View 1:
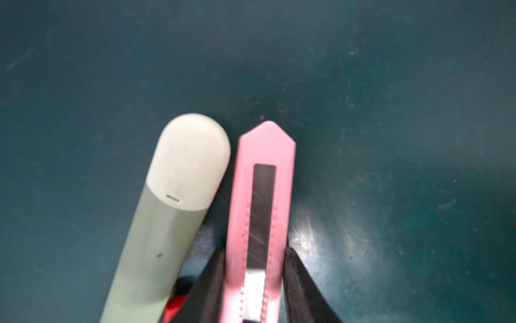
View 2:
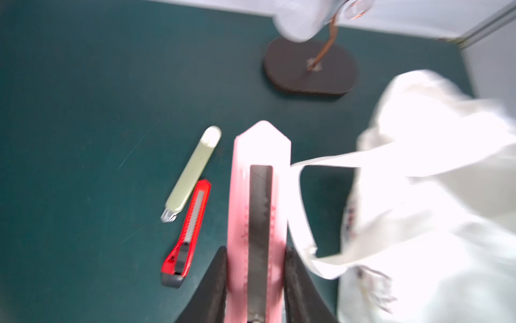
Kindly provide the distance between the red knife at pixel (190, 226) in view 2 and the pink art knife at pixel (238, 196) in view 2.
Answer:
~0.244 metres
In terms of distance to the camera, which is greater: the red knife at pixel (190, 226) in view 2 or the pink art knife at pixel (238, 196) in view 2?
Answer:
The red knife is the more distant one.
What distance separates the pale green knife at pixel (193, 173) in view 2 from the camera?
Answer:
The pale green knife at pixel (193, 173) in view 2 sits about 0.301 metres away.
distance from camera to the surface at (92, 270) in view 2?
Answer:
Roughly 0.261 metres from the viewpoint.
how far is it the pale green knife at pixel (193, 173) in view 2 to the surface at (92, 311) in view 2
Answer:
The distance is about 0.221 metres.
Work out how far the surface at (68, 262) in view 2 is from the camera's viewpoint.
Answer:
0.257 metres from the camera.
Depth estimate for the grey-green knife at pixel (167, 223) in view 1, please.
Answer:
Estimated at 0.075 metres.
